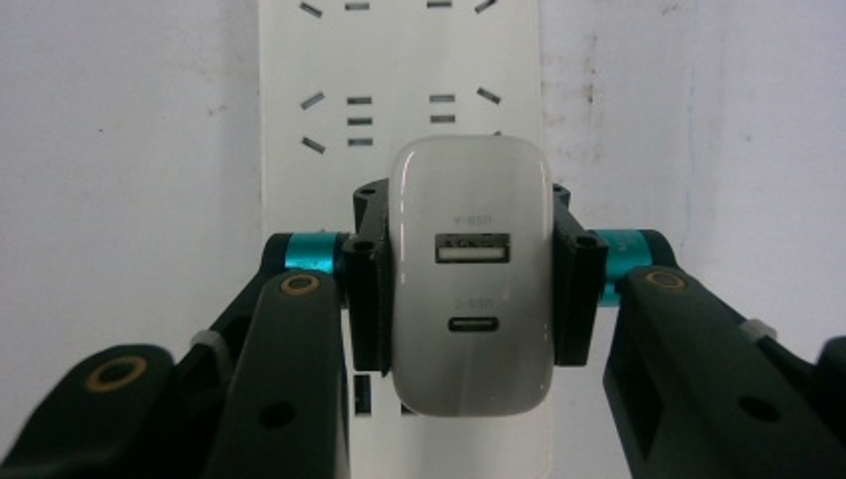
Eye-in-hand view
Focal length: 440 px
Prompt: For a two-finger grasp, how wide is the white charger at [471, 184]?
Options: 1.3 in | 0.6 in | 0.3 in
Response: 1.3 in

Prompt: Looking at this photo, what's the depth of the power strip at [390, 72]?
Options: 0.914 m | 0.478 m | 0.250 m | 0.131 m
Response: 0.131 m

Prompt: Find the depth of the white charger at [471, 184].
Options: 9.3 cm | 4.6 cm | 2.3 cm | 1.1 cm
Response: 9.3 cm

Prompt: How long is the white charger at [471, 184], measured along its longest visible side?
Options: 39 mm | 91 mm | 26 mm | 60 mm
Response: 60 mm

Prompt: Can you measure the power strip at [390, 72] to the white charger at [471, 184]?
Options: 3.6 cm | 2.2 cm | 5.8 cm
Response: 5.8 cm

